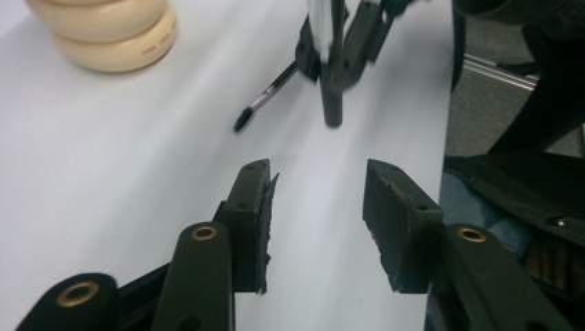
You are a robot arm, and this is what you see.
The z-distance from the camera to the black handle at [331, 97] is 14.0 cm.
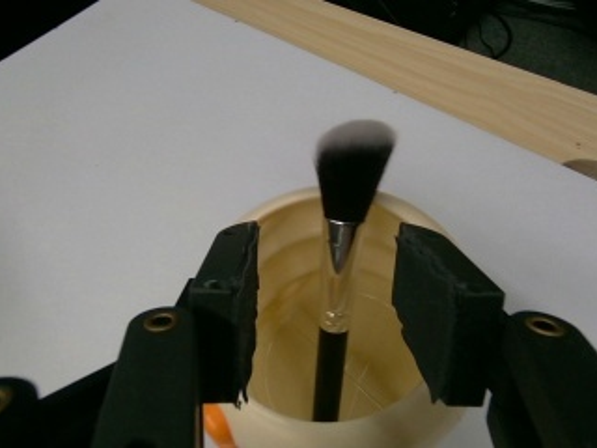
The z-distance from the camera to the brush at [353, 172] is 13.1 cm.
